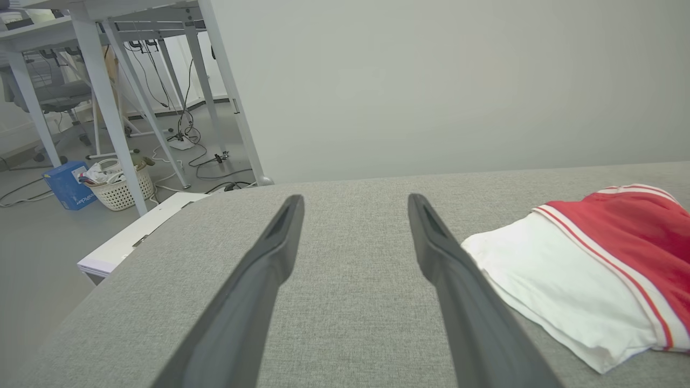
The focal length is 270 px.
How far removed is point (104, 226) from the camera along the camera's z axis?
1042 millimetres

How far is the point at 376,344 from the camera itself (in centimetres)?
18.7

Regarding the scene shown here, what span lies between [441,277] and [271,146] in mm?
632

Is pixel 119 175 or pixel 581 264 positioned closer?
pixel 581 264

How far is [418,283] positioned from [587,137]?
56.8cm

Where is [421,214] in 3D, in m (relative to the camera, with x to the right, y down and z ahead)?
(0.027, 0.010, 0.091)

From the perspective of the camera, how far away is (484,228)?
0.271m

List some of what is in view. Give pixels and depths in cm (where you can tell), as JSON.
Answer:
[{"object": "white sleeve", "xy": [555, 281], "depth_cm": 20.7}, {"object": "basket", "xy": [121, 188]}]

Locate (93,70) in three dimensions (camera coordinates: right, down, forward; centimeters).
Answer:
(-73.7, -33.9, 73.5)

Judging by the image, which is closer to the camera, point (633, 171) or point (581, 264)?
point (581, 264)

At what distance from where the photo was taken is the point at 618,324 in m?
0.171

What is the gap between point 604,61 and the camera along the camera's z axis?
455mm

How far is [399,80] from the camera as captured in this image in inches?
20.83

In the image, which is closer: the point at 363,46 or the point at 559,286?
the point at 559,286

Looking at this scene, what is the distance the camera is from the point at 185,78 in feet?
8.152

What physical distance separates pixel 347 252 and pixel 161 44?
2.397 meters

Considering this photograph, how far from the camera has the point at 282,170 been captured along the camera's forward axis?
691 mm

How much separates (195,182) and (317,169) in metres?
0.915
